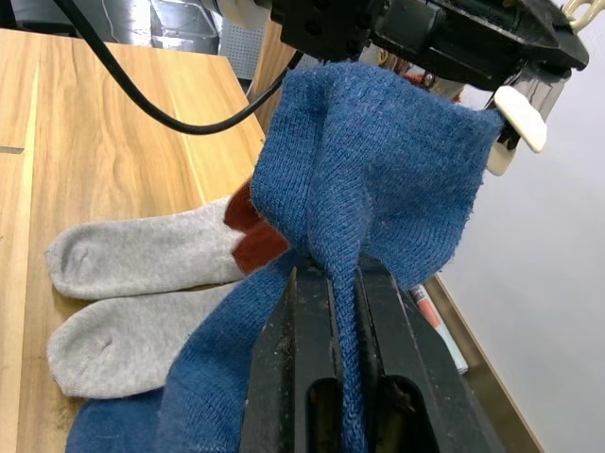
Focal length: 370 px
Is it the spot at <22, 134> or the spot at <332, 214> that's farther from the camera?
(1) the spot at <22, 134>
(2) the spot at <332, 214>
-> (1) the spot at <22, 134>
Of the spot at <304, 329> and the spot at <37, 194>, which one is farther from the camera?
(1) the spot at <304, 329>
(2) the spot at <37, 194>
-> (2) the spot at <37, 194>
In three-dimensional space, how far apart are the spot at <383, 149> and the spot at <37, 194>?
(1) 205 mm
(2) 359 mm
(3) 630 mm
-> (2) 359 mm
Guess how far the spot at <383, 149> is from the lens.
(1) 93 mm
(2) 45 mm
(3) 193 mm
-> (1) 93 mm
The spot at <277, 159> or the spot at <142, 192>: which one is farther away from the camera?
(1) the spot at <142, 192>
(2) the spot at <277, 159>
-> (1) the spot at <142, 192>
